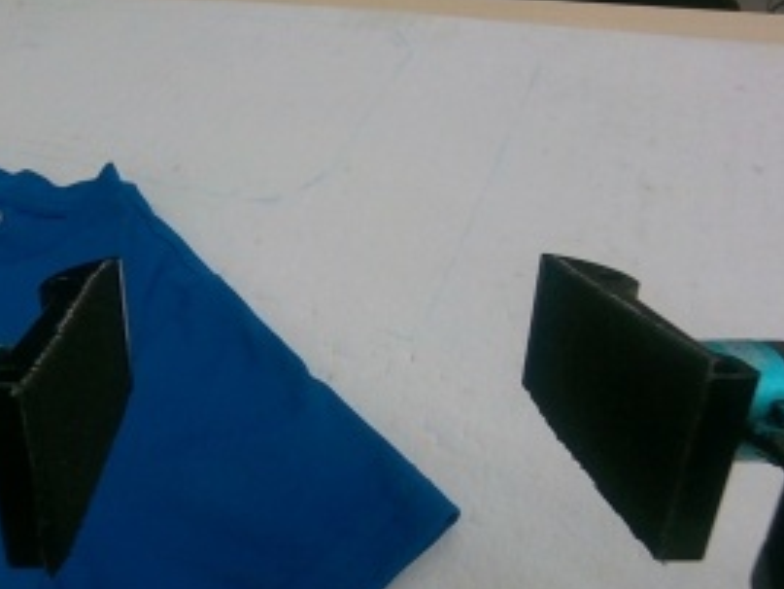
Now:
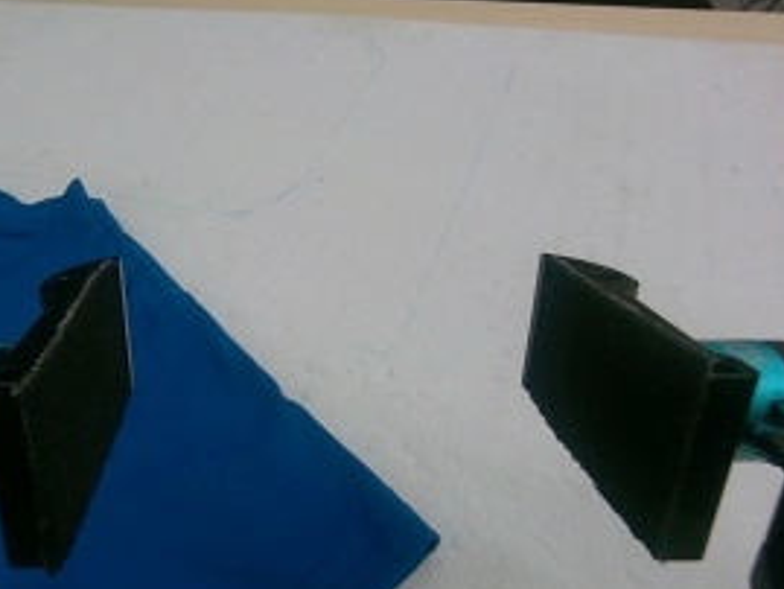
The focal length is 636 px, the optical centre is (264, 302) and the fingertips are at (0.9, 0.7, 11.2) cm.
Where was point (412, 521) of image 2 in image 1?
[434, 495]
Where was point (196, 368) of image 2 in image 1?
[226, 347]
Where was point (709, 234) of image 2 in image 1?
[729, 232]
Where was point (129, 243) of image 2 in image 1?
[160, 226]
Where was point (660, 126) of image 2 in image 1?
[683, 125]
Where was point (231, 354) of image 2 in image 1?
[259, 334]
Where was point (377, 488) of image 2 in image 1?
[400, 464]
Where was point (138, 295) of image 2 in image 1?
[169, 277]
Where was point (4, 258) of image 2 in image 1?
[39, 237]
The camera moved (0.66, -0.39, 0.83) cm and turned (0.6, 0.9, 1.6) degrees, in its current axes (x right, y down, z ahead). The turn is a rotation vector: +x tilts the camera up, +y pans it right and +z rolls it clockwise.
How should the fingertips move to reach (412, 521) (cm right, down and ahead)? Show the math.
Same point in image 1: (434, 495)
Lens distortion: small
Without the rotation = (434, 495) rotated by (-0.6, -0.9, -1.6) degrees = (429, 497)
Disparity in y = 497 - 521 = -24 px
Pixels from centre = 497 - 302 = 195 px
Depth = (focal length · move down - pixels from centre · move ahead) / disparity = (636 · (-0.39) - 195 · 0.83) / (-24) = (-248.04 - 161.85) / (-24) = -409.89 / (-24) = 17.1 cm
Right of the camera = (x - centre x) · depth / focal length = (412 - 264) · 17.1 / 636 = 4.0 cm
Down from the camera = (y - centre y) · depth / focal length = (521 - 302) · 17.1 / 636 = 5.9 cm
Offset = (right, down, depth) - fingertips = (4.0, 5.9, 17.1) - (0.9, 0.7, 11.2) = (3.1, 5.2, 5.9) cm
Would the fingertips close on that exact spot? no
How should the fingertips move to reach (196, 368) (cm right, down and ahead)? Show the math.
Same point in image 1: (226, 347)
Lens distortion: small
Without the rotation = (226, 347) rotated by (-0.6, -0.9, -1.6) degrees = (217, 355)
Disparity in x = 217 - 196 = 21 px
Pixels from centre = 217 - 264 = -47 px
Depth = (focal length · move right - pixels from centre · move ahead) / disparity = (636 · 0.66 - (-47) · 0.83) / 21 = (419.76 - (-39.01)) / 21 = 458.77 / 21 = 21.8 cm
Right of the camera = (x - centre x) · depth / focal length = (196 - 264) · 21.8 / 636 = -2.3 cm
Down from the camera = (y - centre y) · depth / focal length = (368 - 302) · 21.8 / 636 = 2.3 cm
Offset = (right, down, depth) - fingertips = (-2.3, 2.3, 21.8) - (0.9, 0.7, 11.2) = (-3.2, 1.6, 10.6) cm
Would the fingertips close on that exact spot? no
